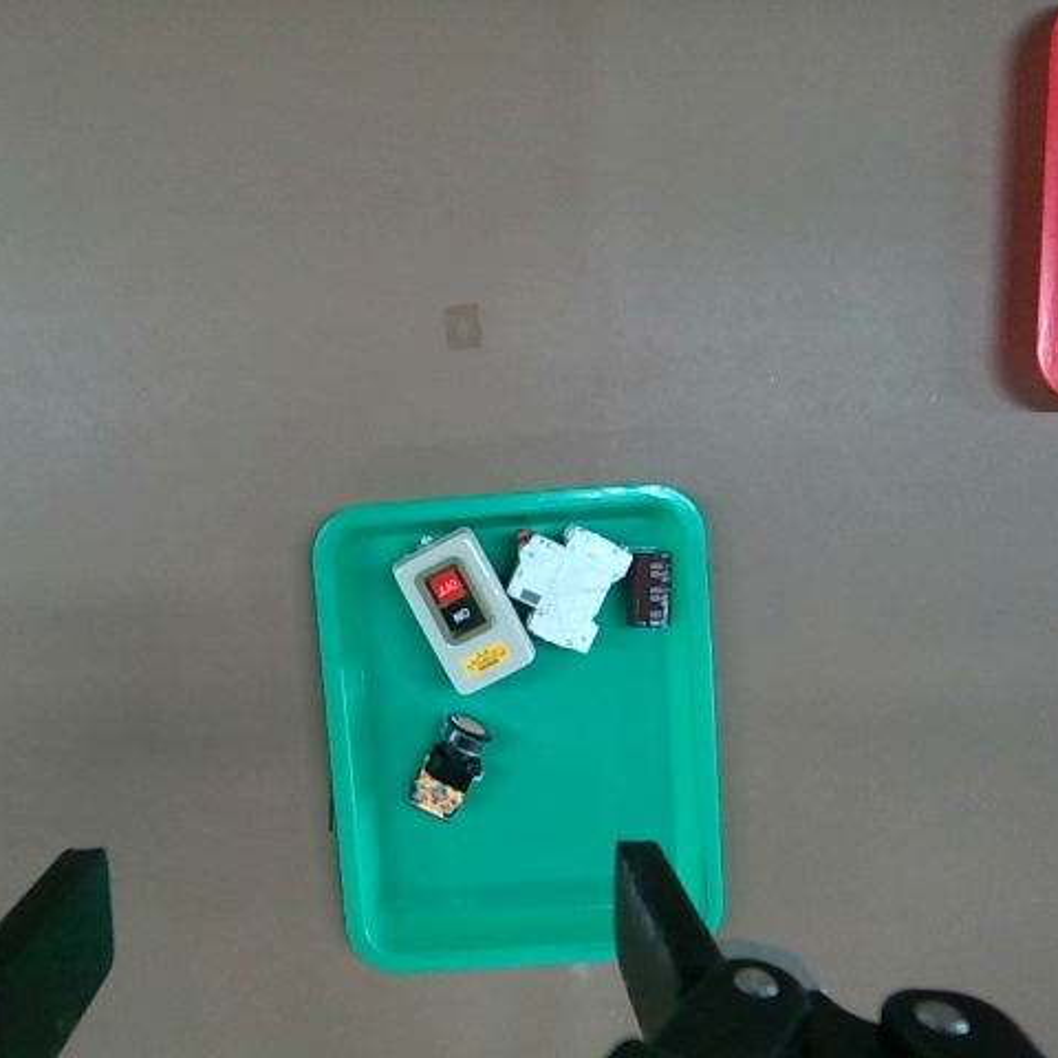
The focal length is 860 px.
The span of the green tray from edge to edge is 263 millimeters.
